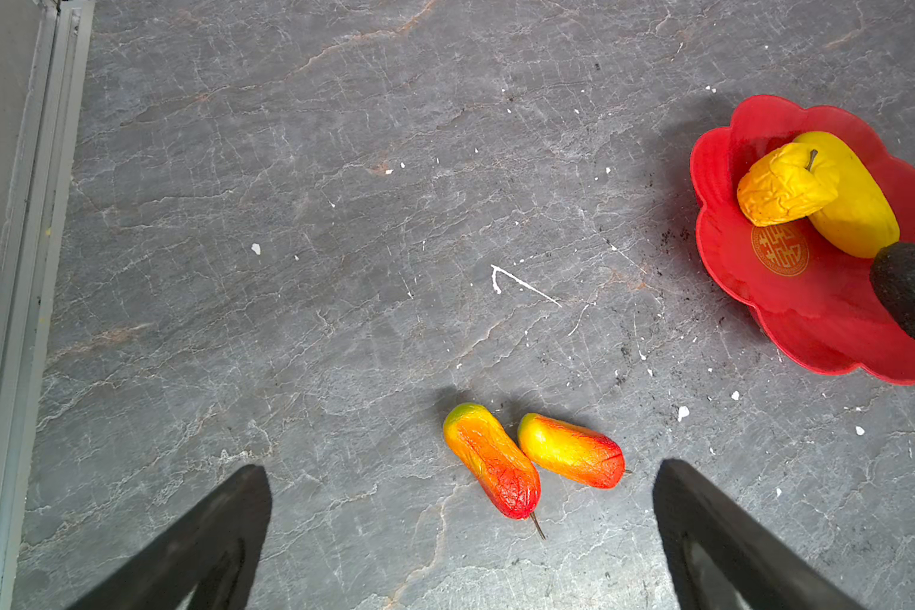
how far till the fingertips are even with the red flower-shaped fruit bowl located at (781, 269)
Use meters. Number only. 0.272
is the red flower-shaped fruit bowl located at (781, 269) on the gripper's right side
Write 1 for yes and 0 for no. 1
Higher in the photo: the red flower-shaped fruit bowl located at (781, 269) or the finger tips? the red flower-shaped fruit bowl located at (781, 269)
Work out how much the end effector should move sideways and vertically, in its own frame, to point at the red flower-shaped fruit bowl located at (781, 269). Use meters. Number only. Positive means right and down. [0.305, 0.085]
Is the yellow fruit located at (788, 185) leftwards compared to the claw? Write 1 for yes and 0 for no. 0
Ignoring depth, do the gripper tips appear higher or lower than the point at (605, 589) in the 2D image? higher
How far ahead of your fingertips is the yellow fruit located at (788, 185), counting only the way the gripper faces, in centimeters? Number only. 27.0
